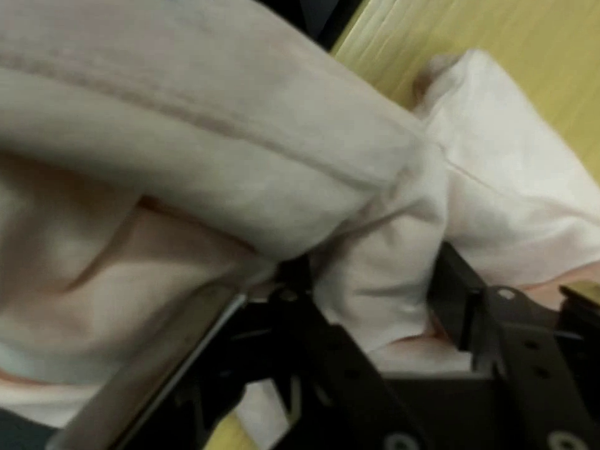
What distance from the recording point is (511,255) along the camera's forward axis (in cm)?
16.1

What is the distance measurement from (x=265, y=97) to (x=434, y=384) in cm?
7.8

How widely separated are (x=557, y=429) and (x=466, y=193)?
3.87 inches

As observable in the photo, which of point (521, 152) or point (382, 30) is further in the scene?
point (382, 30)

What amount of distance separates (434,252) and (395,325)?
0.094 feet

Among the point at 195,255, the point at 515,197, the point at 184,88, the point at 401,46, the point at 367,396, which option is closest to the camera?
the point at 367,396

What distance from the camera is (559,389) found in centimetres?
8.0

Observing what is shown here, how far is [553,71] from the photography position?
0.589 feet

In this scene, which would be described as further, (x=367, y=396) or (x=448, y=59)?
(x=448, y=59)

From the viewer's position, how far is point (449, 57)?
6.80 inches

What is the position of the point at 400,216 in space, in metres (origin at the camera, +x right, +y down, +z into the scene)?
(0.032, -0.003, 0.146)

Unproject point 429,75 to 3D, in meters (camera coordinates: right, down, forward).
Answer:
(0.049, -0.056, 0.174)

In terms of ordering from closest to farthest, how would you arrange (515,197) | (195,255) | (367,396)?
(367,396), (195,255), (515,197)

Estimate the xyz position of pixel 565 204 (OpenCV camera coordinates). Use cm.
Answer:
(9.4, -0.7, 16.3)

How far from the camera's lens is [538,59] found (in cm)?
18.0

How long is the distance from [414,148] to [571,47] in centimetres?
9.1

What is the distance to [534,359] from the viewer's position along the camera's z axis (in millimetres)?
88

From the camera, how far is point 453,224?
6.33 inches

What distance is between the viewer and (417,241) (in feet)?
0.478

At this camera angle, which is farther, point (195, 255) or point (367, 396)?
point (195, 255)

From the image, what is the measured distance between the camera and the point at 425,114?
0.527 feet

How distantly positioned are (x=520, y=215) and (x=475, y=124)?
35 mm

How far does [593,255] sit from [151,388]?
0.491 ft
